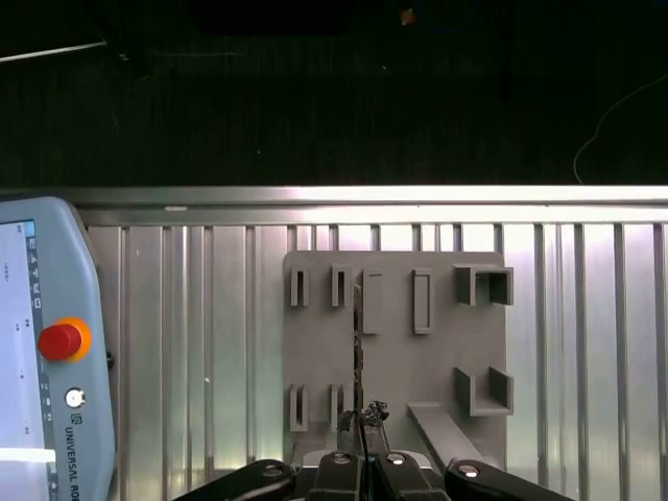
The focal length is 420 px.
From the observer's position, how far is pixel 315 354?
1.265 feet

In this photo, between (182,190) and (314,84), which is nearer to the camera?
(182,190)

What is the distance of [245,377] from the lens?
39.0cm

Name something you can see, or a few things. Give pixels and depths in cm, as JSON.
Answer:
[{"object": "grey slotted fixture", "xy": [438, 365], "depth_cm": 38.6}]

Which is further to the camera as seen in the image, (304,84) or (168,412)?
(304,84)

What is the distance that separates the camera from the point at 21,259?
0.35m

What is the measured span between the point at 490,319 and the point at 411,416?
0.12 meters

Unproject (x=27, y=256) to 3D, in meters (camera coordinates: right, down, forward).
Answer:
(-0.261, 0.000, 0.350)

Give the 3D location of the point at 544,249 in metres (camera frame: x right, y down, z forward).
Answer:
(0.205, -0.006, 0.399)

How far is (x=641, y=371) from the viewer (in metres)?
0.40

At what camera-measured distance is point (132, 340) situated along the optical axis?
388mm

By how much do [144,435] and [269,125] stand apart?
0.98 m

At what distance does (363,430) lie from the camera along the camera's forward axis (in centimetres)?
15.0

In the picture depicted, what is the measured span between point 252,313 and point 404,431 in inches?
7.11

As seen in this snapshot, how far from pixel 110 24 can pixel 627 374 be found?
4.216ft

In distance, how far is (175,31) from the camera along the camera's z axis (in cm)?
120.0

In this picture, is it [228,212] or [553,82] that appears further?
[553,82]

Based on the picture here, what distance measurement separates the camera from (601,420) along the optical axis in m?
0.40
